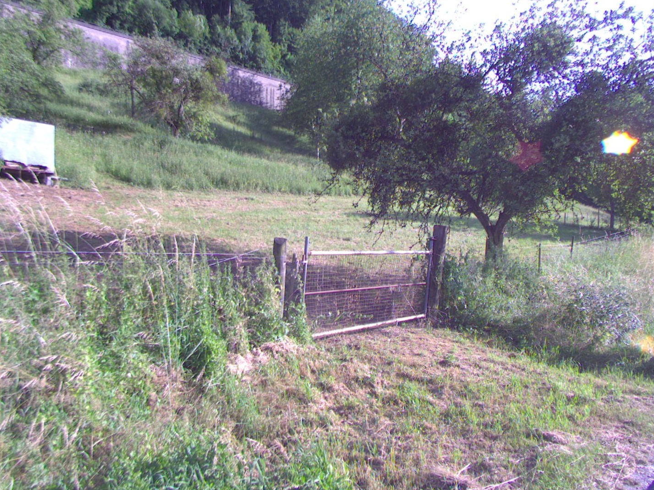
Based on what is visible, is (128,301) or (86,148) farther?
(86,148)

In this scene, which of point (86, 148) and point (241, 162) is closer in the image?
point (86, 148)

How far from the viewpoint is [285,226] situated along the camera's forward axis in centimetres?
1874

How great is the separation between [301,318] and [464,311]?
289 cm

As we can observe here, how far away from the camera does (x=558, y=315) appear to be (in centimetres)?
798

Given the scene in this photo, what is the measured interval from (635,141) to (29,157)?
2107cm

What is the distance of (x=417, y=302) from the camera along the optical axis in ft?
26.6

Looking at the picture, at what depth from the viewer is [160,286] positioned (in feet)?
14.9

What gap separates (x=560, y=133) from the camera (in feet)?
32.0

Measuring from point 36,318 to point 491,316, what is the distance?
6.74m

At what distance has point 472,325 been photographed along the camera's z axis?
25.6ft

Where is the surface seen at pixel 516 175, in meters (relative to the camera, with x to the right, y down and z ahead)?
(3.88, -1.38, 9.51)

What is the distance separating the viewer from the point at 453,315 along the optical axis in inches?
317

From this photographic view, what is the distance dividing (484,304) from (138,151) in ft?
81.2

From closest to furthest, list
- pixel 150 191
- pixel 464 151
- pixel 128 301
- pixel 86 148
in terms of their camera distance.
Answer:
pixel 128 301 < pixel 464 151 < pixel 150 191 < pixel 86 148

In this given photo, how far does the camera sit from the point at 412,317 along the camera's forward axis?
790cm

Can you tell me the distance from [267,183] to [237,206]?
26.2 feet

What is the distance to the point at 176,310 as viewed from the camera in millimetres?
4324

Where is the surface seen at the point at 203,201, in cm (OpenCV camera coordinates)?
(-615, -209, 2238)

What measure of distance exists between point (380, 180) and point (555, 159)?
395 cm

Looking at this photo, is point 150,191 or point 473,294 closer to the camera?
point 473,294

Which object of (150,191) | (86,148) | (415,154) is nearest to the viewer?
(415,154)

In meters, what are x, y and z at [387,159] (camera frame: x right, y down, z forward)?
(1.72, -2.36, 13.17)
